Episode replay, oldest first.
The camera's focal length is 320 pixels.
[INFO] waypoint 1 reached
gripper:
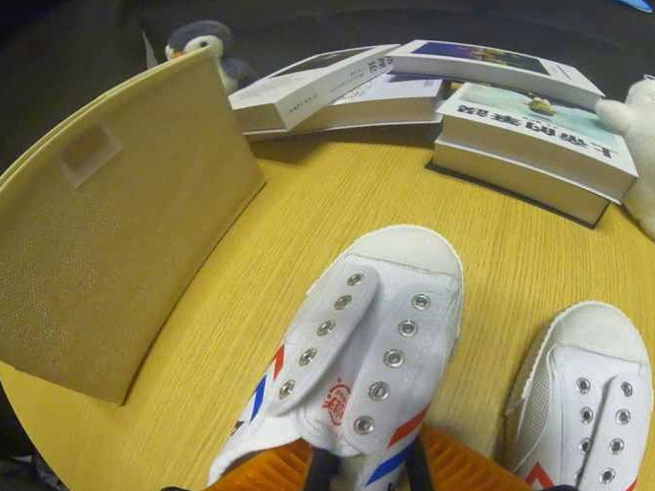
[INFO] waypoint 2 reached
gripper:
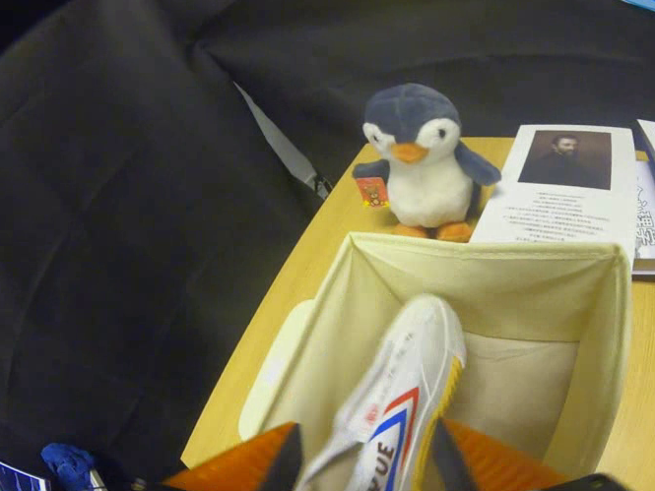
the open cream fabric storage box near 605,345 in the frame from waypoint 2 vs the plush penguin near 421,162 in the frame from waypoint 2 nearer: The open cream fabric storage box.
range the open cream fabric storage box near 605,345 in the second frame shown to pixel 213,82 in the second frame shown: 95.5 centimetres.
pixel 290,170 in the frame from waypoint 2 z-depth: 94.2 centimetres.
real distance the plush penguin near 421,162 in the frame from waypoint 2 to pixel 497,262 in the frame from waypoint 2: 17.8 centimetres.
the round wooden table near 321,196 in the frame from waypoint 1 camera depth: 29.0 centimetres.
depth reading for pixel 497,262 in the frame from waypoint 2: 17.7 centimetres.
